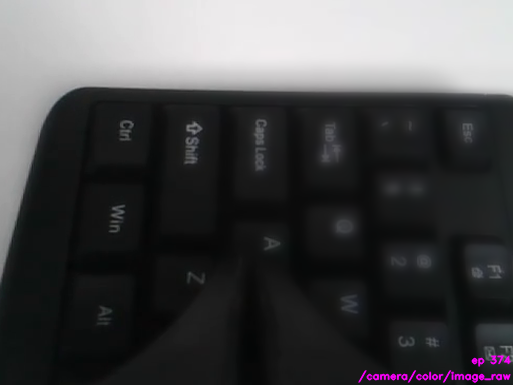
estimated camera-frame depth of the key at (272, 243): 13.2 centimetres.
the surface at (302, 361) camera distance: 7.2 centimetres.
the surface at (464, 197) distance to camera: 14.1 centimetres.
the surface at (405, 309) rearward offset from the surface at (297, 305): 3.8 centimetres.
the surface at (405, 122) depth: 14.5 centimetres.
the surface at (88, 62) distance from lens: 16.7 centimetres.
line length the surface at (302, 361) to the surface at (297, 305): 1.9 centimetres.
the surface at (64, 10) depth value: 17.3 centimetres.
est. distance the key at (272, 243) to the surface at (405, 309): 3.6 centimetres.
